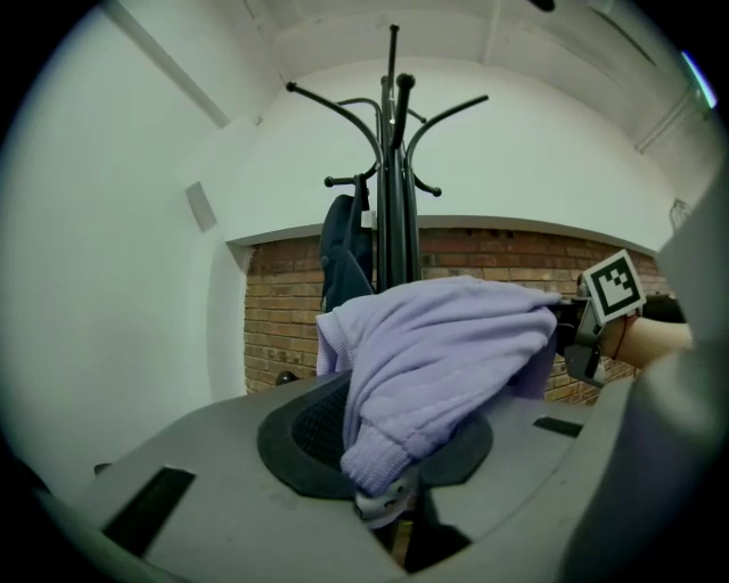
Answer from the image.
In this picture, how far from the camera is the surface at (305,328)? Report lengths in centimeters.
The depth is 67.9 centimeters.
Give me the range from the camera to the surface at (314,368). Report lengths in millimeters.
About 646 millimeters from the camera.
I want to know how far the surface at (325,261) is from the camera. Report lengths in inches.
That's 9.4 inches.
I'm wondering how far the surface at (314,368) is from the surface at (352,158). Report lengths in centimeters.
Looks like 85.2 centimeters.
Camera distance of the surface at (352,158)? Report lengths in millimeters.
Approximately 579 millimeters.
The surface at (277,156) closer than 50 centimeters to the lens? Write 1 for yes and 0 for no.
0
